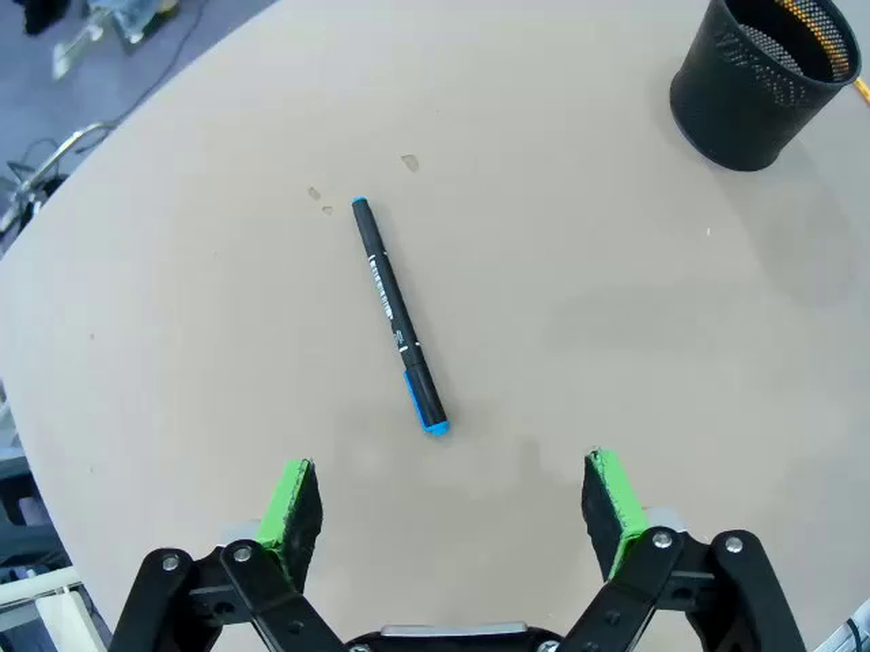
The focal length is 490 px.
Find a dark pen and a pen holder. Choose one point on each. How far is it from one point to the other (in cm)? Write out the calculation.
Dark pen: pixel (418, 376), depth ≈ 24.3 cm
Pen holder: pixel (766, 61), depth ≈ 15.0 cm
Offset in the image plane ≈ 20.1 cm
Depth offset = 24.3 − 15.0 = 9.3 cm
Distance = √(offset in the image plane² + depth offset²) = √(20.1² + 9.3²) = 22.1 cm
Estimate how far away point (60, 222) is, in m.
0.30
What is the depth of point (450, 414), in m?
0.25
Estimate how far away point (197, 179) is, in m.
0.28
